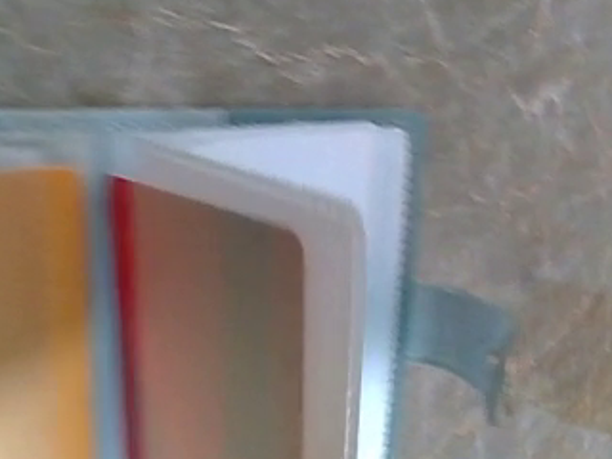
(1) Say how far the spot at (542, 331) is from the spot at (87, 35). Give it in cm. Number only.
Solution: 19.5
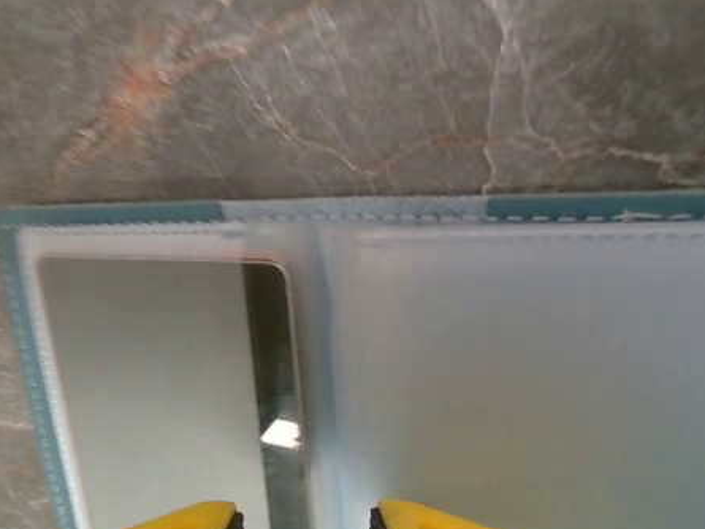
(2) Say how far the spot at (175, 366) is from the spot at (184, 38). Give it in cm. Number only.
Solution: 5.7
